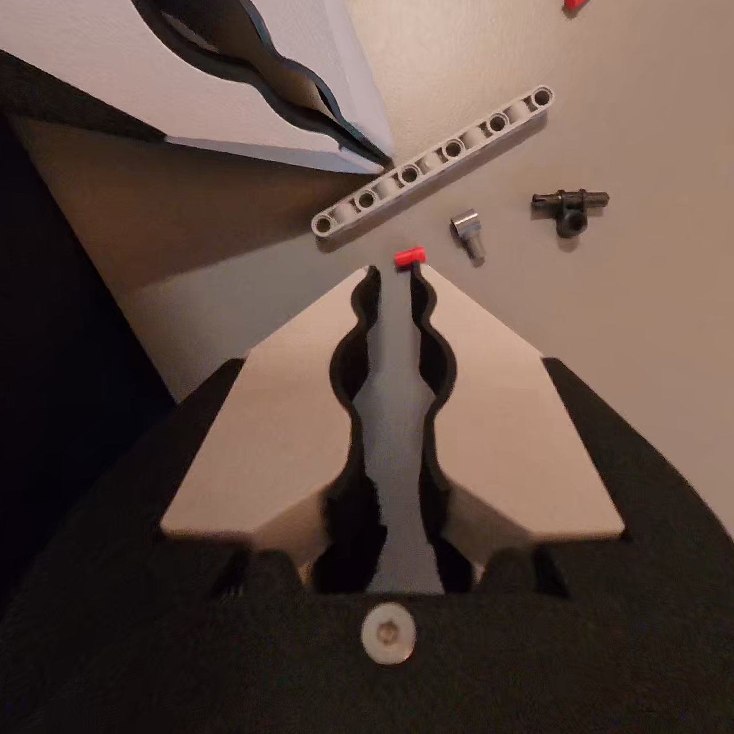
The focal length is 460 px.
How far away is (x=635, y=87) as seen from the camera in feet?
0.449

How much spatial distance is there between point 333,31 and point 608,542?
0.120 metres

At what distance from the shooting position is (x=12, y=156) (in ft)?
0.501

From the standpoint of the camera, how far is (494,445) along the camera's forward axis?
7.6cm

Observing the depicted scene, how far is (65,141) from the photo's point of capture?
158mm

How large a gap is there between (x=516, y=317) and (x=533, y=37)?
3.67 inches

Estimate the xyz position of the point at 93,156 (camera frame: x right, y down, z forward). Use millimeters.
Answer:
(-93, -74, 158)

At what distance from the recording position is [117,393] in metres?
0.162

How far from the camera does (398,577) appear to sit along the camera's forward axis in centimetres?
16.9

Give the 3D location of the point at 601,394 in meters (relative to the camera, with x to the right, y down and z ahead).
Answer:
(0.080, 0.008, 0.153)

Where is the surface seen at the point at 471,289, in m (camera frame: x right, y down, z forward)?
(0.036, -0.027, 0.153)

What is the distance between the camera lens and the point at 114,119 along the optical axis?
10.6 cm

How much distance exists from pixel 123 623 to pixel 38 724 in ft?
0.035

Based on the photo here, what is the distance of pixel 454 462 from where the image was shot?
0.074 meters

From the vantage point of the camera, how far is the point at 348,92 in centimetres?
11.6
